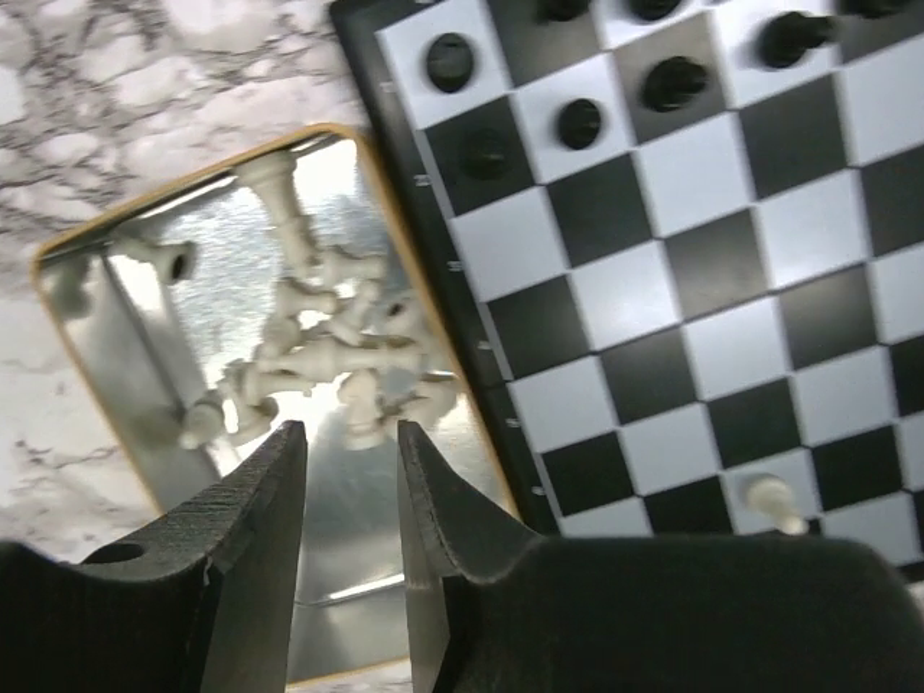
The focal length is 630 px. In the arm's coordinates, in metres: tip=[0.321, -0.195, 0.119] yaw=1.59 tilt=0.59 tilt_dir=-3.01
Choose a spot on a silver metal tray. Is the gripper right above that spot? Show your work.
Silver metal tray: pixel (156, 335)
Going straight down, the gripper lands at: (377, 333)
Gap right in the picture ≈ -0.090 m
Gap up in the picture ≈ -0.005 m
Picture right, in the arm's axes = (cos(yaw), sin(yaw)) = (cos(1.59), sin(1.59)) = (-0.019, 1.000)
Picture up, in the arm's axes = (-sin(yaw), cos(yaw)) = (-1.000, -0.019)
Move = gap right × picture right + gap up × picture up = -0.090 × (-0.019, 1.000) + (-0.005) × (-1.000, -0.019) = (0.007, -0.090) m
Target = tip + move = (0.321, -0.195) + (0.007, -0.090) = (0.328, -0.285) m
Distance to move = √(0.007² + (-0.090)²) = 0.090 m
Lined up (within 0.02 m)? 0.090 ≥ 0.02, so no
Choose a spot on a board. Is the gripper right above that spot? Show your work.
Board: pixel (705, 275)
Going straight down, the gripper lands at: (377, 333)
Gap right in the picture ≈ 0.114 m
Gap up in the picture ≈ 0.026 m
Picture right, in the arm's axes = (cos(yaw), sin(yaw)) = (cos(1.59), sin(1.59)) = (-0.019, 1.000)
Picture up, in the arm's axes = (-sin(yaw), cos(yaw)) = (-1.000, -0.019)
Move = gap right × picture right + gap up × picture up = 0.114 × (-0.019, 1.000) + 0.026 × (-1.000, -0.019) = (-0.028, 0.114) m
Target = tip + move = (0.321, -0.195) + (-0.028, 0.114) = (0.293, -0.081) m
Distance to move = √((-0.028)² + 0.114²) = 0.117 m
Lined up (within 0.02 m)? 0.117 ≥ 0.02, so no
